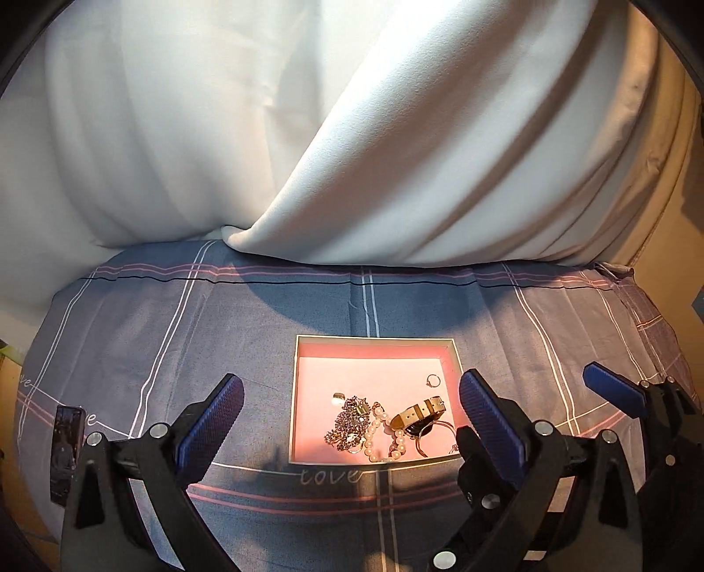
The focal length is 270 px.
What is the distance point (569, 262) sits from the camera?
0.551m

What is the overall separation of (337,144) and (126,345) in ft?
1.376

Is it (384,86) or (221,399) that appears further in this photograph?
(384,86)

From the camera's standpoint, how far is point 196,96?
0.695 feet

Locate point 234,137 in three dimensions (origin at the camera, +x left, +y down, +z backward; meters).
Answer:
(0.155, -0.211, -0.290)

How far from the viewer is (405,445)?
0.279 m

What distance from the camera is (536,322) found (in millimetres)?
414

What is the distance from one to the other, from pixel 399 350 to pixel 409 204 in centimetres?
18.4

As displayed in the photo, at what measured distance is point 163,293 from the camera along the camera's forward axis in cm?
39.4

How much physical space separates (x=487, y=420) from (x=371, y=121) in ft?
0.600

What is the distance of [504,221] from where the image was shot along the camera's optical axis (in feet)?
1.066

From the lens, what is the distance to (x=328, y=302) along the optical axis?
1.359 ft

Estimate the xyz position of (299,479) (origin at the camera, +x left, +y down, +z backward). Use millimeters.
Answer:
(55, 195, -237)

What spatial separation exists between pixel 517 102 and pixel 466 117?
0.057 m

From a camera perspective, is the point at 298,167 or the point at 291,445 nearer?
the point at 298,167

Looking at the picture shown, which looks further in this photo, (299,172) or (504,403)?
(299,172)

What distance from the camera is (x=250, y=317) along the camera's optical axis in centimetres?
38.3

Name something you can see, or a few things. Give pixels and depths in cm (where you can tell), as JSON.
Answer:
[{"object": "small ring", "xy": [434, 379]}, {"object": "pearl bracelet", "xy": [374, 435]}, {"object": "purple sparkly chain", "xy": [348, 422]}, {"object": "gold-strapped watch", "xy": [418, 411], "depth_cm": 25.9}]
